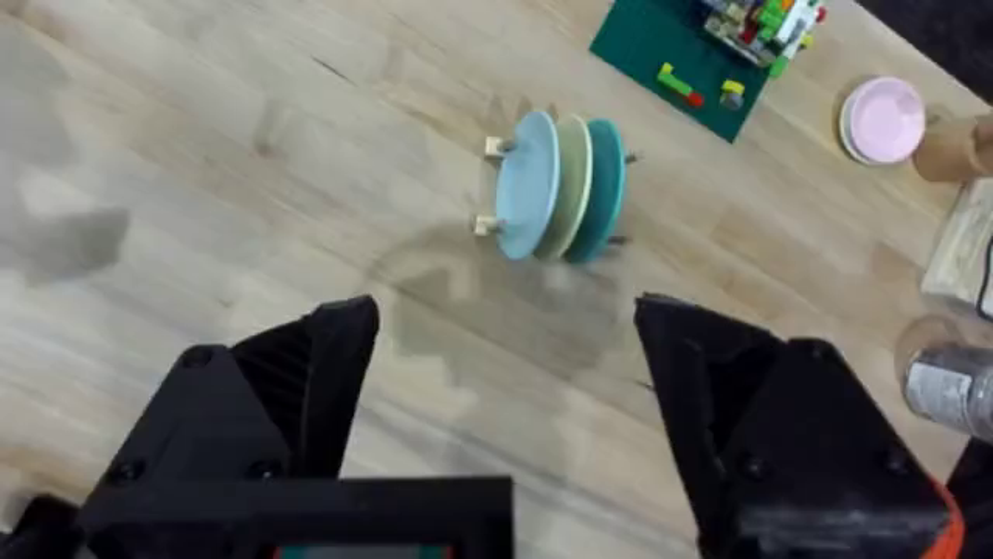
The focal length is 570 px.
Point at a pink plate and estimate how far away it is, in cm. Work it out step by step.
Position in the image: (882, 120)
Endpoints: (886, 78), (886, 162)
Apparent size = 162 - 78 = 84 px
True size ≈ 7.8 cm
Distance = focal length * true size / apparent size = 570 * 7.8 / 84 = 52.9 cm
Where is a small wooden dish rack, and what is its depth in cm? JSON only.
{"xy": [484, 229], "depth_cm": 47.9}
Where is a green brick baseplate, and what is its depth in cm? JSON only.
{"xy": [681, 70], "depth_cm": 51.4}
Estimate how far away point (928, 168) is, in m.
0.557
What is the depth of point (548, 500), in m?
0.524
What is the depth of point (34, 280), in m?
0.438
